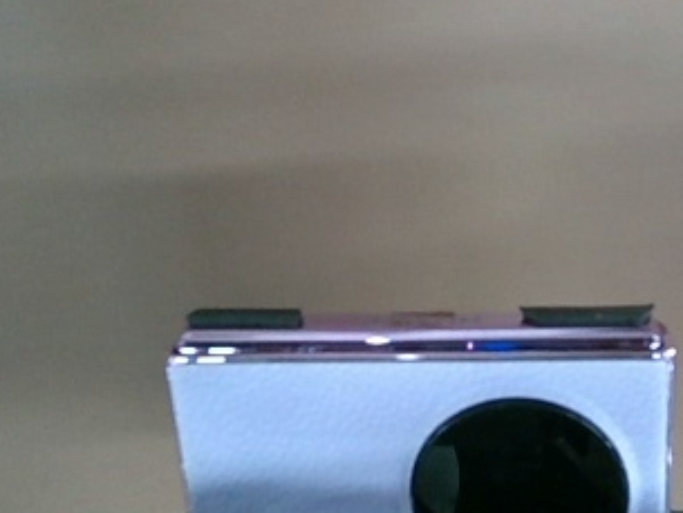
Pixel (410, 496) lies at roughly 0.14 m from the camera.
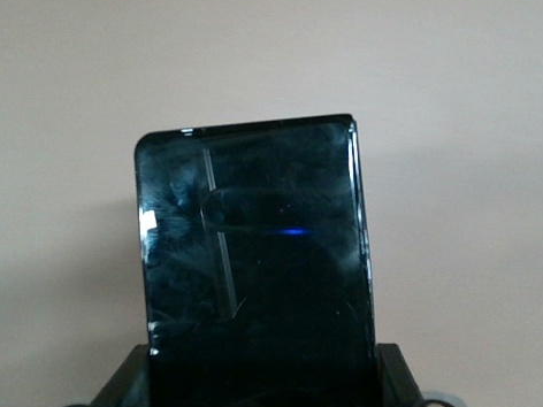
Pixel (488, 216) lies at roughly 0.29 m from the camera.
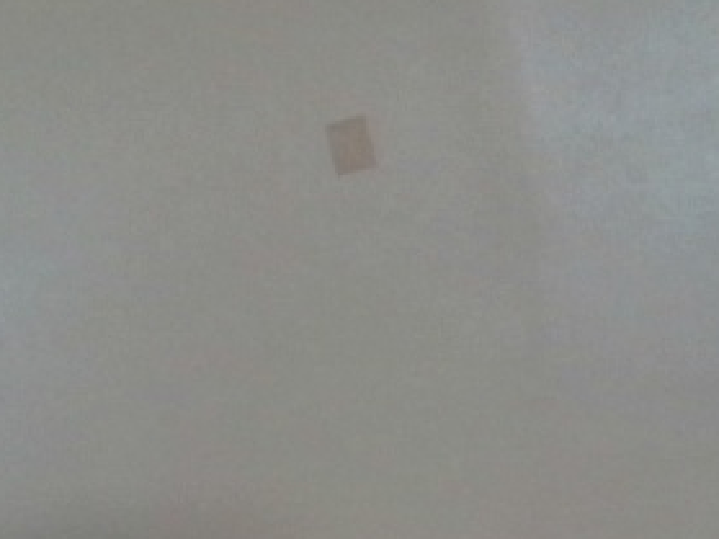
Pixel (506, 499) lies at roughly 0.57 m from the camera.
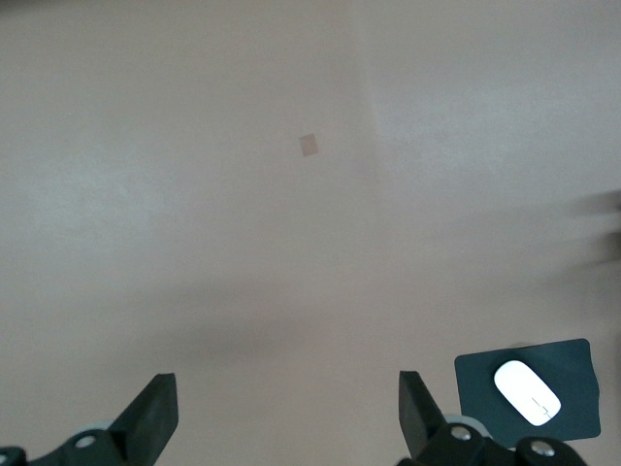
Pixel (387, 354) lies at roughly 0.59 m from the camera.
